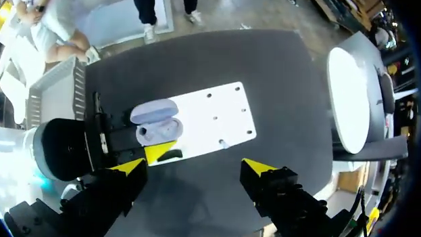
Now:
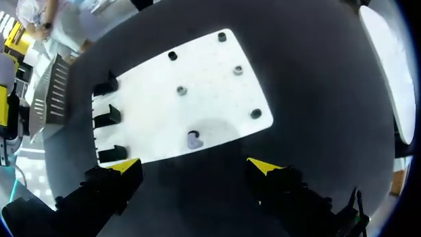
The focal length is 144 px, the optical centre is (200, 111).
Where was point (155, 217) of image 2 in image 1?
[195, 190]
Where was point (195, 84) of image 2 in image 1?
[222, 115]
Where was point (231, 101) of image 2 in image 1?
[240, 125]
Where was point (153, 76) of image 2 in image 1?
[196, 105]
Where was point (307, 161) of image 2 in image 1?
[271, 153]
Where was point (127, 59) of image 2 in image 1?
[169, 86]
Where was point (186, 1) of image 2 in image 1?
[212, 46]
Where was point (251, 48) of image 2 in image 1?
[250, 96]
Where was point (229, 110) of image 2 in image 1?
[238, 129]
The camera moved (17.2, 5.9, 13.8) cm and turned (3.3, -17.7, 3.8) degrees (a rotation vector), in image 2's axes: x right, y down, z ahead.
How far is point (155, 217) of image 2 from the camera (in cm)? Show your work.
In image 1: (195, 190)
Lens distortion: too large to triangulate
Estimated depth ≈ 16.9 cm
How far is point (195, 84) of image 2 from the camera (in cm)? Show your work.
In image 1: (222, 115)
Lens distortion: small
Without the rotation = (222, 115) rotated by (-3.3, 17.7, -3.8) degrees = (272, 121)
Parallax in x = 272 - 195 = 77 px
Pixels from centre = 272 - 200 = 72 px
Depth = (focal length × move right - pixels from centre × move ahead) / parallax = (144 × 17.2 - 72 × 13.8) / 77 = (2476.8 - 993.6) / 77 = 1483.2 / 77 = 19.3 cm
